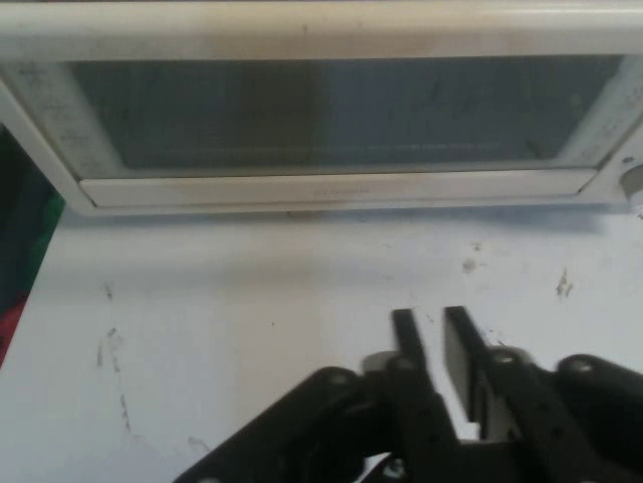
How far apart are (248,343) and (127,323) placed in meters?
0.098

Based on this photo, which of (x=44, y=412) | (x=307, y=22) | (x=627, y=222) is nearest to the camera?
(x=307, y=22)

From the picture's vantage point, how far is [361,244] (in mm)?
519

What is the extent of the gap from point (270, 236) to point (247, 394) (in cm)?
13.3

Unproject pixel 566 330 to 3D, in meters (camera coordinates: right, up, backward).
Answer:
(0.197, -0.073, -0.495)

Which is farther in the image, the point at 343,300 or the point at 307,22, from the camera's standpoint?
the point at 343,300

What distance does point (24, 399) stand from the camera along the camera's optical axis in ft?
1.494

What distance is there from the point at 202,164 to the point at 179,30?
204 mm

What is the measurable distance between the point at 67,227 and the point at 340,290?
0.234m

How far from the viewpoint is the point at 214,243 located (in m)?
0.513

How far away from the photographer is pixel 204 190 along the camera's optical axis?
1.504 ft

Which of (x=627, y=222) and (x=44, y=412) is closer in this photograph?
(x=44, y=412)

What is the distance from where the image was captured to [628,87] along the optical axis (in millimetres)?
368

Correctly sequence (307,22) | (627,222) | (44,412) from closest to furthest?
(307,22) → (44,412) → (627,222)

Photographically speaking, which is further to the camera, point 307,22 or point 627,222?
point 627,222

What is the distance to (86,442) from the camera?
44.4cm

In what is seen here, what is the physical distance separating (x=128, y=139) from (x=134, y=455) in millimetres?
225

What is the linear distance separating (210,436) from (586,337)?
30.4 centimetres

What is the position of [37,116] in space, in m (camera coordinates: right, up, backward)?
(-0.174, 0.076, -0.374)

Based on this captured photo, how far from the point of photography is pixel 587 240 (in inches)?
20.71

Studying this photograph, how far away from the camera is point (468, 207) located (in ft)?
1.752

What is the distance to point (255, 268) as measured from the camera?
0.506 meters

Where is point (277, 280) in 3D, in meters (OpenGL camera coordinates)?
(-0.037, -0.033, -0.504)
